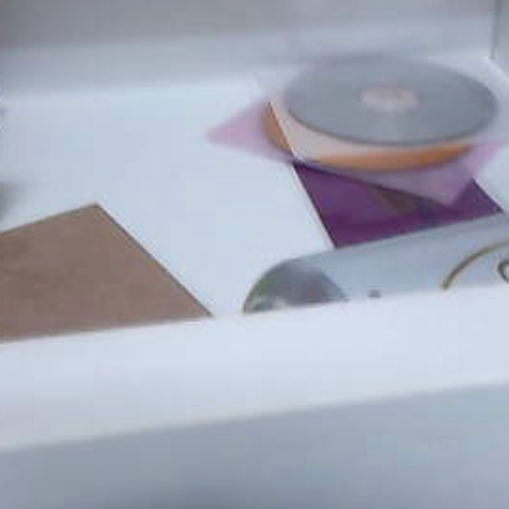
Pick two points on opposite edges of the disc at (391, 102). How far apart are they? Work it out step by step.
Real size: about 11.9 cm
Endpoints: (286, 90), (495, 114)
Apparent size = sqrt((495 - 286)^2 + (114 - 90)^2) = 210 px
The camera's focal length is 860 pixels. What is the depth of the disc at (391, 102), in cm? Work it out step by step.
Depth = focal length * real size / apparent size = 860 * 11.9 / 210 = 48.7 cm
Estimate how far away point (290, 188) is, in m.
0.412
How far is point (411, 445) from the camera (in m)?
0.096
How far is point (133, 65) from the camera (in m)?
0.515
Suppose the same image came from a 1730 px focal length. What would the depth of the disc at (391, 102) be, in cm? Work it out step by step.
Depth = focal length * real size / apparent size = 1730 * 11.9 / 210 = 98.0 cm
